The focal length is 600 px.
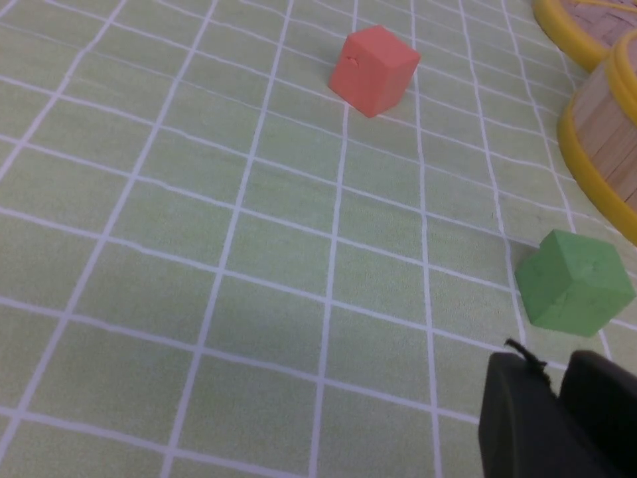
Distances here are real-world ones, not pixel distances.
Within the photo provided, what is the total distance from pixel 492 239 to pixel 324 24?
20.3cm

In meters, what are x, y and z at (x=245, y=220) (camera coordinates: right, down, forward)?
(-0.033, -0.009, 0.274)

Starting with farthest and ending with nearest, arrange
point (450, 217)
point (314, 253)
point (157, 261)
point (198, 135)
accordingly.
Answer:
point (450, 217) > point (198, 135) > point (314, 253) > point (157, 261)

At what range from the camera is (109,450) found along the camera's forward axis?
188mm

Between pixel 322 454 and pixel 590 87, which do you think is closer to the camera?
pixel 322 454

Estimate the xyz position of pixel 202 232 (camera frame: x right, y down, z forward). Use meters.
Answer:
(-0.051, -0.003, 0.261)

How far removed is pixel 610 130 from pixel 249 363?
28.3 centimetres

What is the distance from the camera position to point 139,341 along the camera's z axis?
21.6 cm

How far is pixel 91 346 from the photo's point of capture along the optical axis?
209 mm

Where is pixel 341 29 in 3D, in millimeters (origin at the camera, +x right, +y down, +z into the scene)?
(16, -149, 431)

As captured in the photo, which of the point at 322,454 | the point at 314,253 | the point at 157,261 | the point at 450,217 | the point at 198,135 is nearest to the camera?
the point at 322,454

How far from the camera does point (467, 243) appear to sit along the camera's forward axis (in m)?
0.317

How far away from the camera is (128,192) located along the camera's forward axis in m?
0.262

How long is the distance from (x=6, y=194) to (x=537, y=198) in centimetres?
28.9

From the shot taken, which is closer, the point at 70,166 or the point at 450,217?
the point at 70,166

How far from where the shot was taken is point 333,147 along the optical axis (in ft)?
1.094

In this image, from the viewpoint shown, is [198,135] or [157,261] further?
[198,135]

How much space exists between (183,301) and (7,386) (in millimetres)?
67

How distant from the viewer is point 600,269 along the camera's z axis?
28.0 cm

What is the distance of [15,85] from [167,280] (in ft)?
0.420

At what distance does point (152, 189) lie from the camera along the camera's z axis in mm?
267

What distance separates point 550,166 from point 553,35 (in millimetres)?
215

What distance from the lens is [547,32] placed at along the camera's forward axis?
0.560 meters
